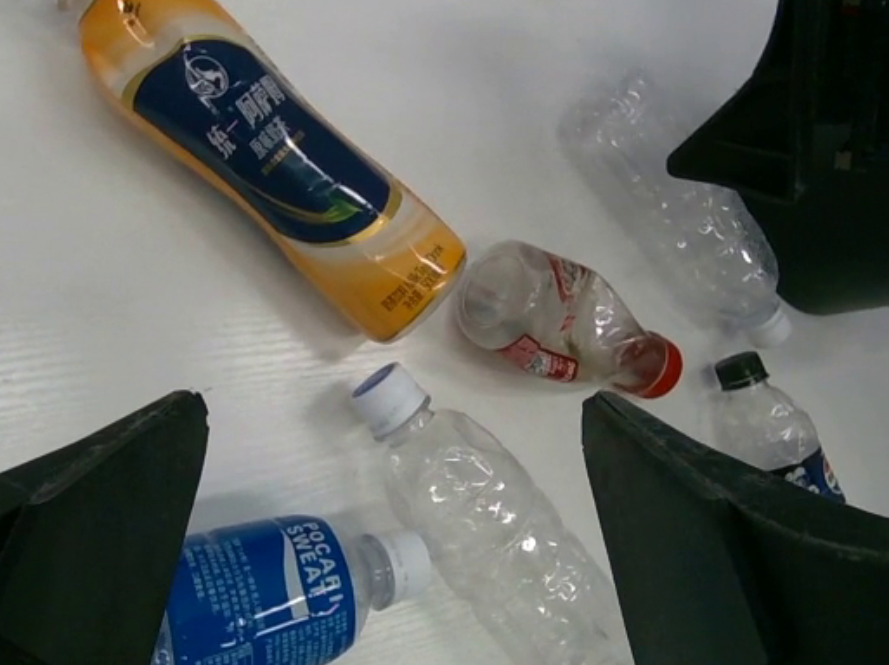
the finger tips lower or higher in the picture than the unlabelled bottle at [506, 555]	higher
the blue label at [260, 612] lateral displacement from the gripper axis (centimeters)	5.1 left
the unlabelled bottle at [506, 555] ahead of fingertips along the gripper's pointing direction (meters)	0.032
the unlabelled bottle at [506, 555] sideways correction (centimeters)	4.6 right
